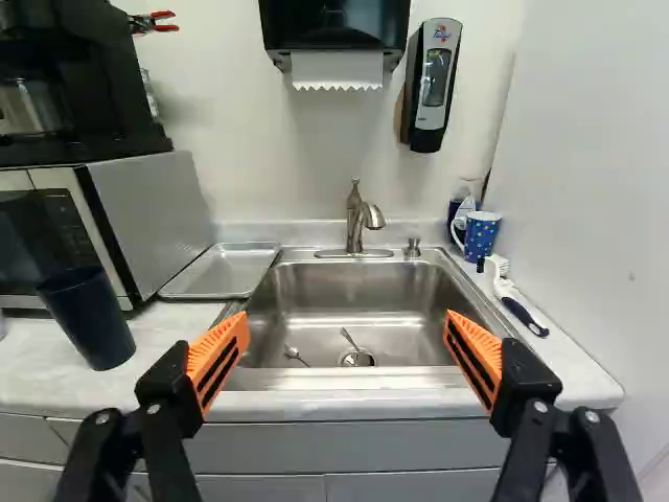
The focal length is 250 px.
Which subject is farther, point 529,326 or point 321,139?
point 321,139

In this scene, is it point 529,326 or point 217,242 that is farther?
point 217,242

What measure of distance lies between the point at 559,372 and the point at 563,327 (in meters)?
0.130

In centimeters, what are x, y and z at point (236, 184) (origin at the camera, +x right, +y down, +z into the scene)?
(-35.0, -25.1, 81.5)

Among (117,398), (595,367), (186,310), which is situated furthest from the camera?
(186,310)

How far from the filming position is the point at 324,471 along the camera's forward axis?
0.444 m

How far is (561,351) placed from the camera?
442 mm

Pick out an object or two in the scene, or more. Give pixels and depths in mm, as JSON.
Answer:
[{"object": "dotted mug", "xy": [481, 237], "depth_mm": 707}, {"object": "sink", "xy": [324, 290], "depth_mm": 797}, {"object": "microwave", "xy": [162, 214], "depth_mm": 598}, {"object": "scrub brush", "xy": [520, 306], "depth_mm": 524}, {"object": "counter", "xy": [172, 326], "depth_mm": 513}]

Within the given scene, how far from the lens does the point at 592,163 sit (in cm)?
43.0

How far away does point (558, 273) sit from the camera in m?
0.506

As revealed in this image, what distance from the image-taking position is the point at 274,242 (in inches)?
33.85

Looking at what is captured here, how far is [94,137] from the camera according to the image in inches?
18.06

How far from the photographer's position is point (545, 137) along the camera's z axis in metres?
0.542

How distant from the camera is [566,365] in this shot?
41.7cm

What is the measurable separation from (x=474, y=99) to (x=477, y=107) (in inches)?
0.91

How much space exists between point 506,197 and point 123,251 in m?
0.920

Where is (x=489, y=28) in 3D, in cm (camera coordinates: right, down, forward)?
(39.0, -62.0, 64.4)

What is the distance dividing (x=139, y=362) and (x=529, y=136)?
37.44 inches
